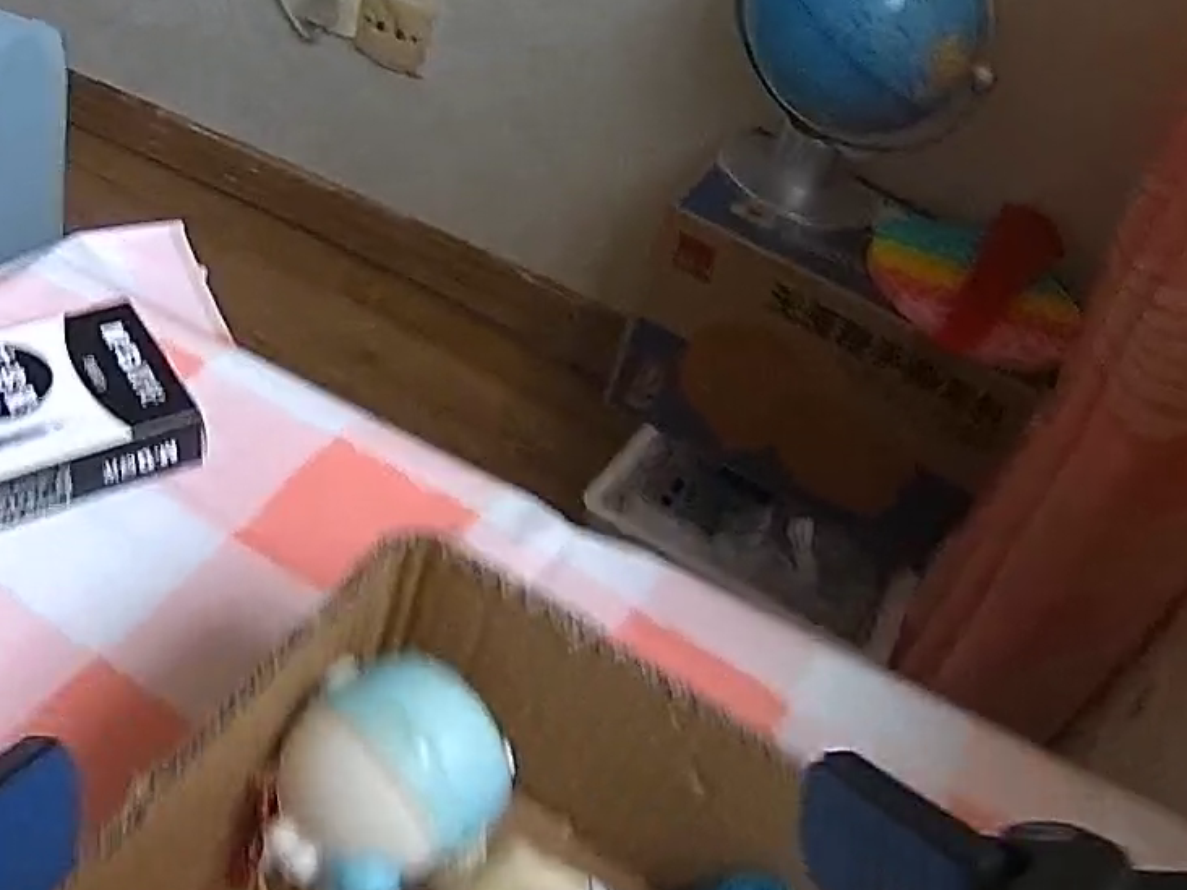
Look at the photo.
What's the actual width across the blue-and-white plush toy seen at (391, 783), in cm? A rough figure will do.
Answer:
5
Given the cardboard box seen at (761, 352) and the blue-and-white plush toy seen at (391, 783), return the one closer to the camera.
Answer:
blue-and-white plush toy
